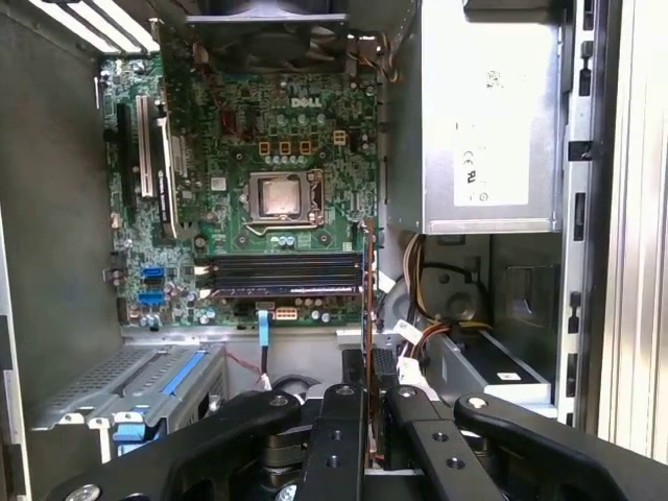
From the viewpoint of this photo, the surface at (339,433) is 94 millimeters away.
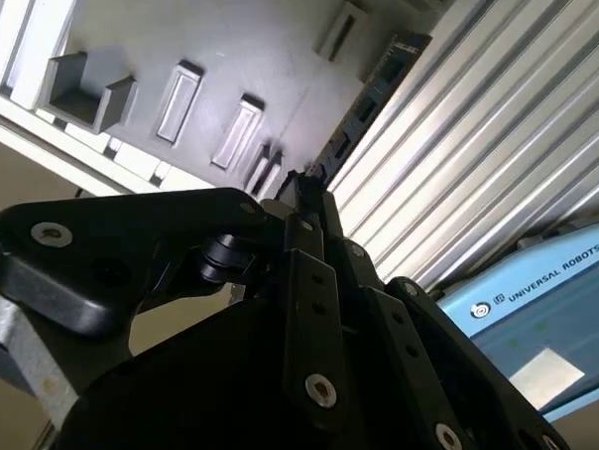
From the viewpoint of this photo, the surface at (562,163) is 315 millimeters away.
